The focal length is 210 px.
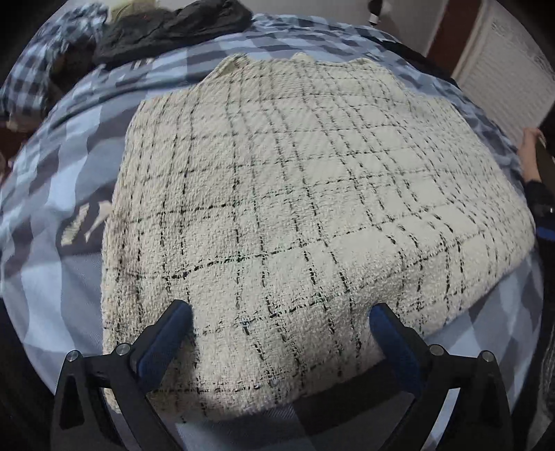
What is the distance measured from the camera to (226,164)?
148 millimetres

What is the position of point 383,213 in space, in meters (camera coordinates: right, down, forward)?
(0.070, -0.018, 0.134)

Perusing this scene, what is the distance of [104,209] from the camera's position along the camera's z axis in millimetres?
131

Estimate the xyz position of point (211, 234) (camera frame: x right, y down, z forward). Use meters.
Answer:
(-0.042, -0.003, 0.125)

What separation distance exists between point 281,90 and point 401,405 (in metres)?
0.305

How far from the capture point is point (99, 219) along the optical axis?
0.125 metres

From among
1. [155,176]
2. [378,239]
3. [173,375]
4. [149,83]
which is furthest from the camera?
[149,83]

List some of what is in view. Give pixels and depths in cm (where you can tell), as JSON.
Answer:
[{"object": "cream checked garment", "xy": [295, 194], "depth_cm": 14.0}, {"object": "blue checked duvet", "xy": [52, 284]}]

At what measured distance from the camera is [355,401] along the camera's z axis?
9.2 cm

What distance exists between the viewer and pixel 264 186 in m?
0.142

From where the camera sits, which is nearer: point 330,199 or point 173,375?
point 173,375

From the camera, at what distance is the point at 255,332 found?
0.097 m

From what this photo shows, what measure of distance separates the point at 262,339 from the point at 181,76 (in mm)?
357

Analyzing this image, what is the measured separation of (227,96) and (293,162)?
0.399ft

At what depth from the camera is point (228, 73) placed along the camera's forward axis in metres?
0.197

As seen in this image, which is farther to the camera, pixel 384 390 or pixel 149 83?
pixel 149 83

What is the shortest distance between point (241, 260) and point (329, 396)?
0.303 feet

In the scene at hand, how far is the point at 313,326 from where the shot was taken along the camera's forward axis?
98 mm
